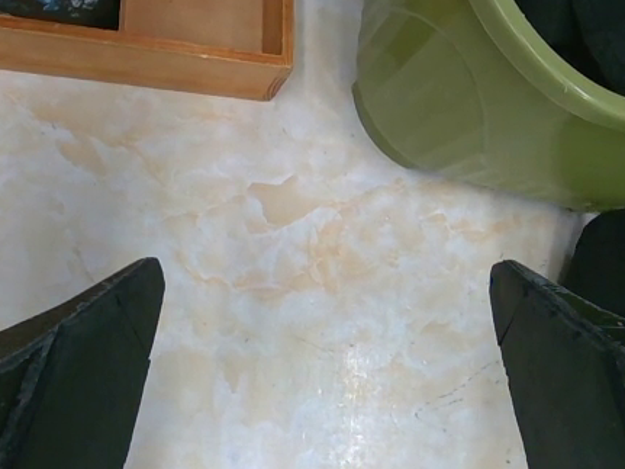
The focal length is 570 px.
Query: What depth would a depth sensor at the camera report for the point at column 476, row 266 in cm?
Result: 37.2
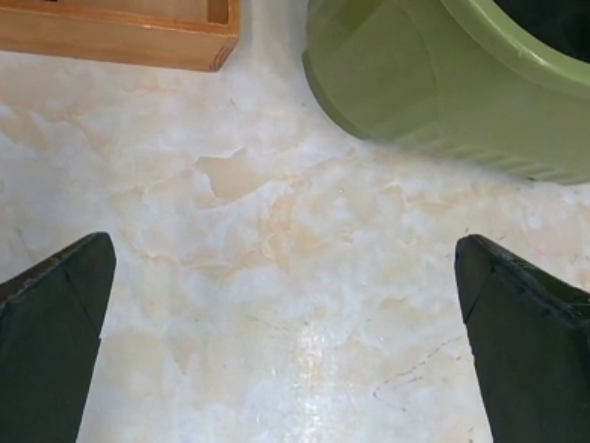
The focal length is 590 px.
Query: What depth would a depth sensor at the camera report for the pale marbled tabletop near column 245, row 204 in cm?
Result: 33.8
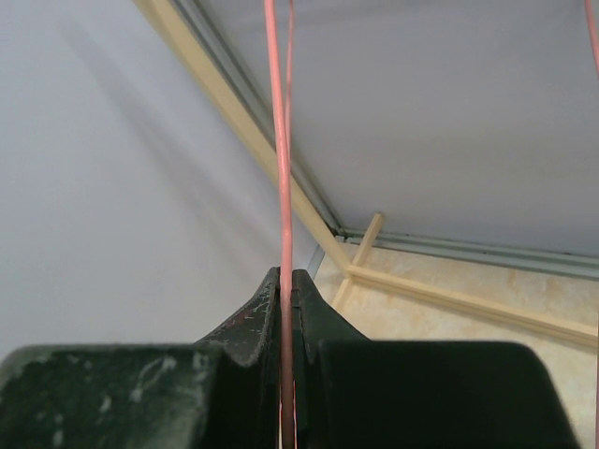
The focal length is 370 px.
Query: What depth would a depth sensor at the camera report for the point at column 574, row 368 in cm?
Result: 46.1
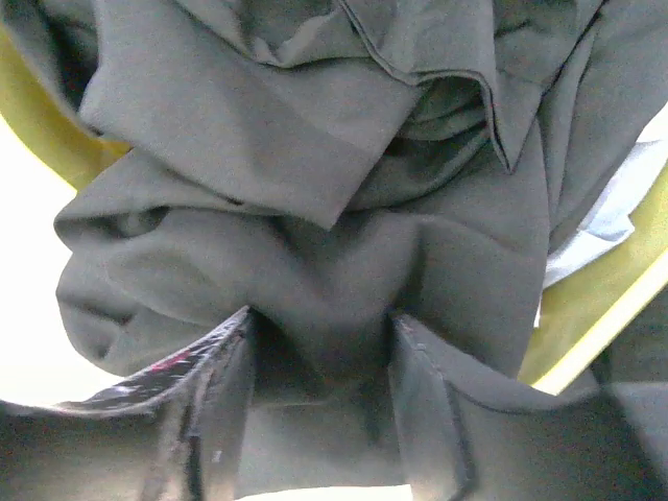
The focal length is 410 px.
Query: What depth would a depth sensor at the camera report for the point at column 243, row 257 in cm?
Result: 12.3
